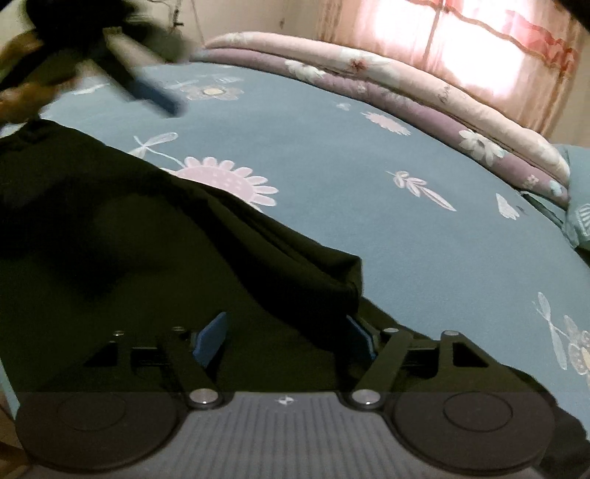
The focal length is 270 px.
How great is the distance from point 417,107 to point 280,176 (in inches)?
28.91

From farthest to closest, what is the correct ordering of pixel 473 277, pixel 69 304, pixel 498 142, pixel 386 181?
1. pixel 498 142
2. pixel 386 181
3. pixel 473 277
4. pixel 69 304

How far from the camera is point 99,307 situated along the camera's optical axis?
5.72 inches

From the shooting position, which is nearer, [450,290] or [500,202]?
[450,290]

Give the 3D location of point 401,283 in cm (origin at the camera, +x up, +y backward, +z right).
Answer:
(-2.6, -23.3, 10.3)

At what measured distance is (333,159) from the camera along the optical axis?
40.2 centimetres

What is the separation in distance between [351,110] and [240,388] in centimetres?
77.0

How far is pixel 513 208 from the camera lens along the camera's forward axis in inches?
18.80

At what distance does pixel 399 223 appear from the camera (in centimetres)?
30.7

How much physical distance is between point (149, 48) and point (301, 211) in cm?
21.2

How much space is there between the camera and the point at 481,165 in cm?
69.1

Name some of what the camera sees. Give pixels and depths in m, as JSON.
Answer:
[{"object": "black garment", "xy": [148, 251], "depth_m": 0.182}, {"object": "bed", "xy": [369, 166], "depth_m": 0.413}]

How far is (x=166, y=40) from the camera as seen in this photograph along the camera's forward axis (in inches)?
4.40

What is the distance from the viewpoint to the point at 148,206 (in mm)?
213

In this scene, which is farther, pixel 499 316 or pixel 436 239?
pixel 436 239

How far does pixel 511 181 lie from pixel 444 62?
1.70 meters

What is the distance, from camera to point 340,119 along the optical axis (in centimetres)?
59.4

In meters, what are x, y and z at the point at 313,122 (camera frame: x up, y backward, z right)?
(0.276, -0.529, 0.057)
